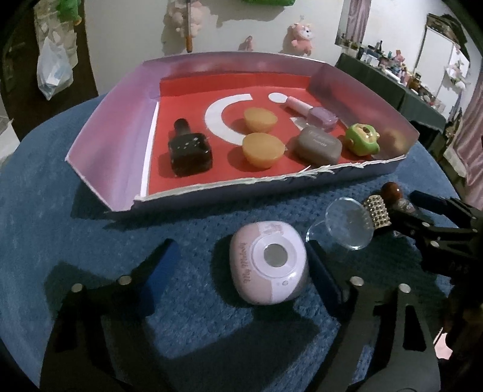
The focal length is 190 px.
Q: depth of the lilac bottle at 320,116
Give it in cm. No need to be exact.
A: approx. 20 cm
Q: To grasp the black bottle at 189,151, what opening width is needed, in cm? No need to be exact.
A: approx. 3 cm
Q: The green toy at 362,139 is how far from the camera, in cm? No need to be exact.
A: approx. 17 cm
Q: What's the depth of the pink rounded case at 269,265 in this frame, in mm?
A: approx. 92 mm
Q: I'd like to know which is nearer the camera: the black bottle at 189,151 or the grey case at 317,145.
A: the black bottle
